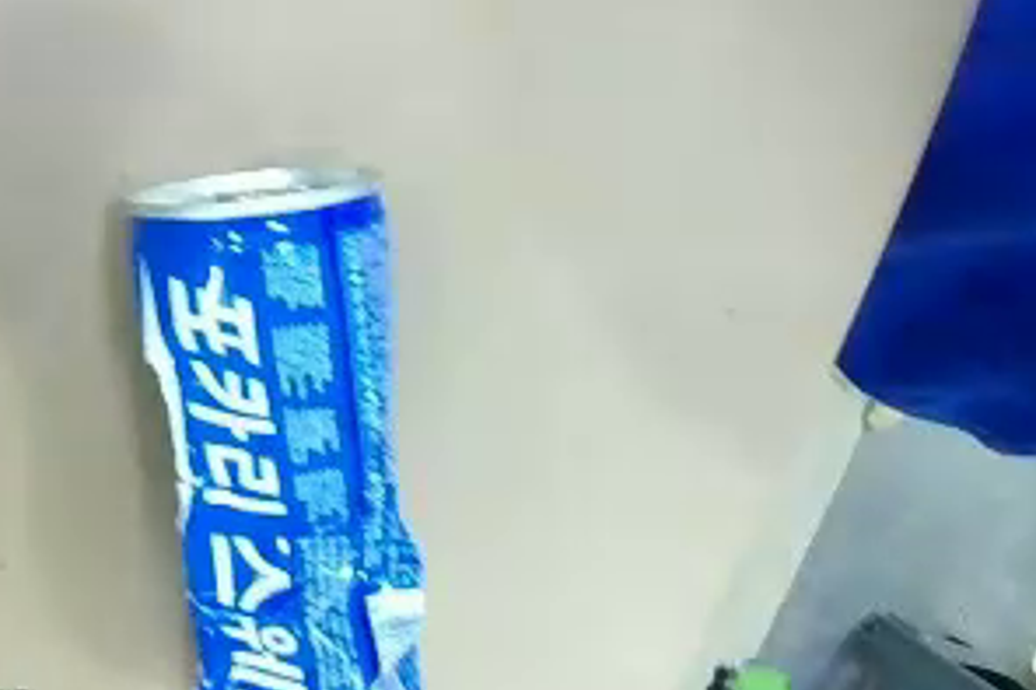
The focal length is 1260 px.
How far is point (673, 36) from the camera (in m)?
0.311
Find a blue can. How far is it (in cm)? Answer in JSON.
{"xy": [260, 260], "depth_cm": 22.5}
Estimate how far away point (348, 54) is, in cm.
27.6
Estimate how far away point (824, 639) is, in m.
1.648
